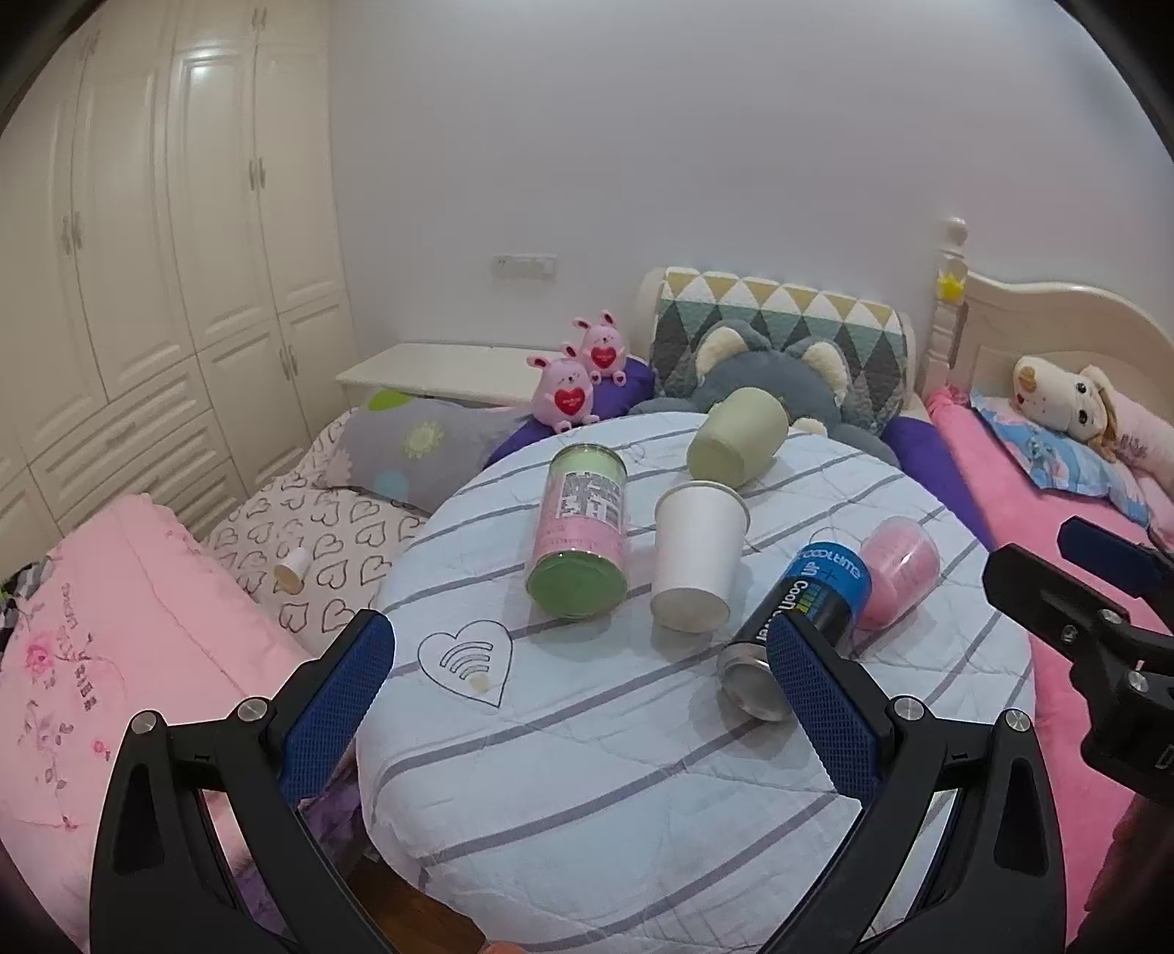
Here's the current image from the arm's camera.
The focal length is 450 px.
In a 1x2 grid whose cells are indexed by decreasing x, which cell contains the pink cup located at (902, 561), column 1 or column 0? Column 0
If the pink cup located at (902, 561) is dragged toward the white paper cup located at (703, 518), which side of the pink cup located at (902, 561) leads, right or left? Left
